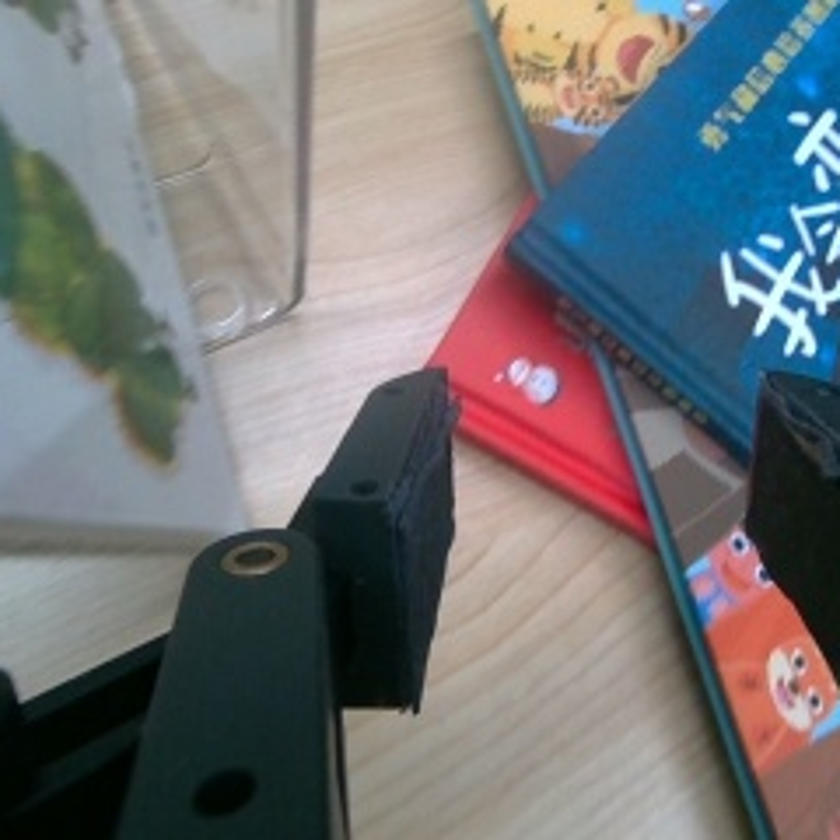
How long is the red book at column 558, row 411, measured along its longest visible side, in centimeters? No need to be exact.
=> My estimate is 7 cm.
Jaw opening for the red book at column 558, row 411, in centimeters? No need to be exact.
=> That'd be about 3 cm.
